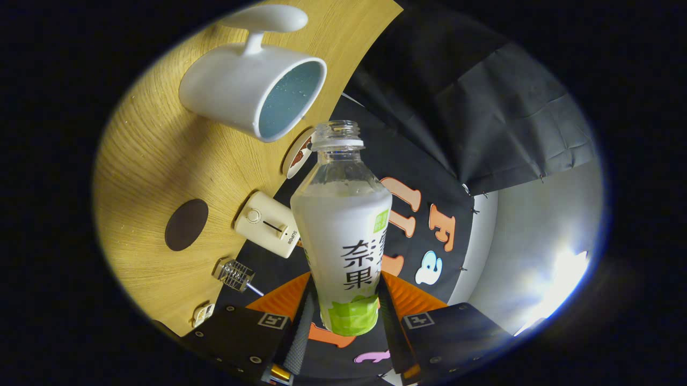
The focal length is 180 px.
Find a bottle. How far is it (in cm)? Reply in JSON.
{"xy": [342, 197], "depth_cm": 8.0}
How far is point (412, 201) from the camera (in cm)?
86.5
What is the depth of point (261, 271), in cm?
50.8
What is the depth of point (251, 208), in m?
0.322
